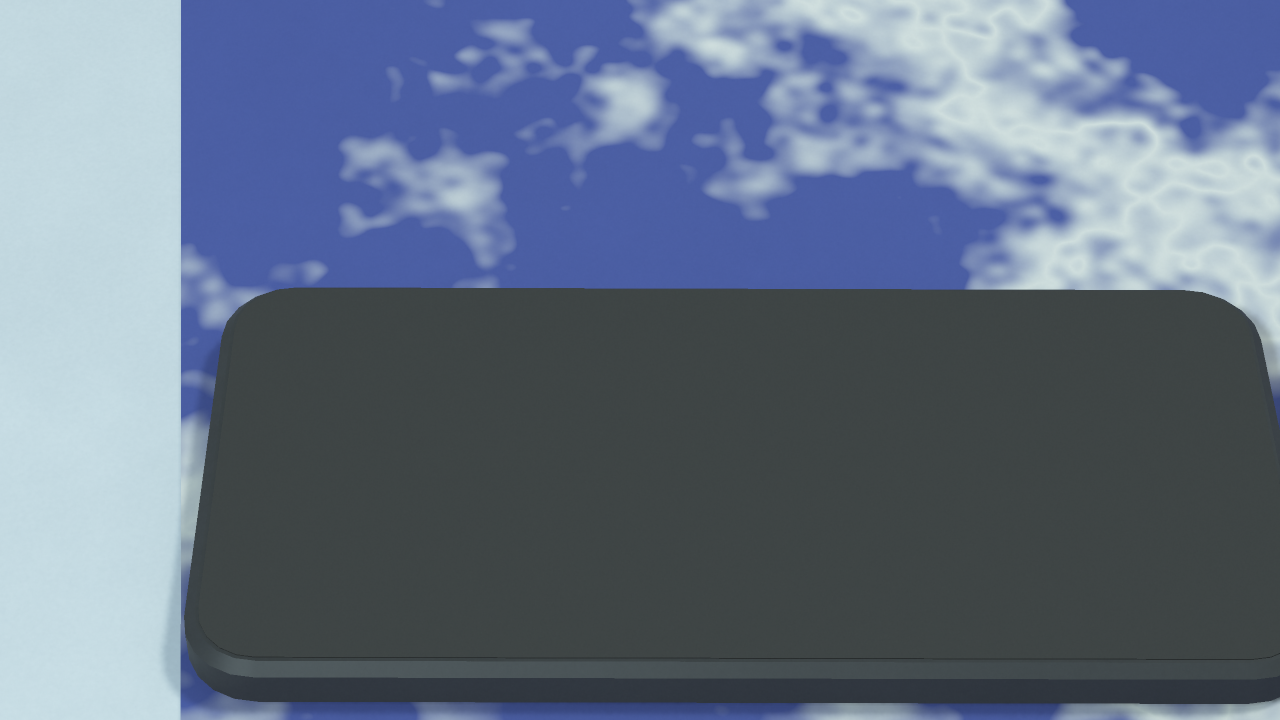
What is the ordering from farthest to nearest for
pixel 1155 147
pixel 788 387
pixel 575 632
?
1. pixel 1155 147
2. pixel 788 387
3. pixel 575 632

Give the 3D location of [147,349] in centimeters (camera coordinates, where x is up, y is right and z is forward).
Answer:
(0.2, -7.1, 43.3)

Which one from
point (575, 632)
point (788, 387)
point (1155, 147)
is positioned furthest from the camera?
point (1155, 147)

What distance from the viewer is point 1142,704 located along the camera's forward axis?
1.275 feet

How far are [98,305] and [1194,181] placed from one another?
0.166 metres

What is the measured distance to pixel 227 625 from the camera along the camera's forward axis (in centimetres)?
38.6

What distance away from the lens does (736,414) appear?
0.413m

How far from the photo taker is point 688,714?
387 mm

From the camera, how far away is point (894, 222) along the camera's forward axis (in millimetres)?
452

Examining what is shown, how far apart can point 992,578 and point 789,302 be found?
0.186 ft

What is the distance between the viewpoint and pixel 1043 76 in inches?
18.74

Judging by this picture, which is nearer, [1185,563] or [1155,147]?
[1185,563]

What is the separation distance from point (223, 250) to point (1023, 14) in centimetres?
13.6

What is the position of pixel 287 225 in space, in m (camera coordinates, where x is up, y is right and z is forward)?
(0.020, -0.053, 0.451)

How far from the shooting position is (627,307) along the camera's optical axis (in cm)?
42.7

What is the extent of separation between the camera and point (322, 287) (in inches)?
16.93

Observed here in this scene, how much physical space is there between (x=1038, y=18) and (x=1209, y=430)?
0.328ft

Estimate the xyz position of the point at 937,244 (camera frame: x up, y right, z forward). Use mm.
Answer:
(17, 44, 449)

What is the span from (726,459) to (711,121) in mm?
79

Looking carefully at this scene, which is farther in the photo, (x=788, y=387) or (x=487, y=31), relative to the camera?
(x=487, y=31)

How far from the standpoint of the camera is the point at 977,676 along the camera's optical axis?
0.383 metres

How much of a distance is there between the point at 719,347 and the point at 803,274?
2.8 cm

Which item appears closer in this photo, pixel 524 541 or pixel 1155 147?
pixel 524 541
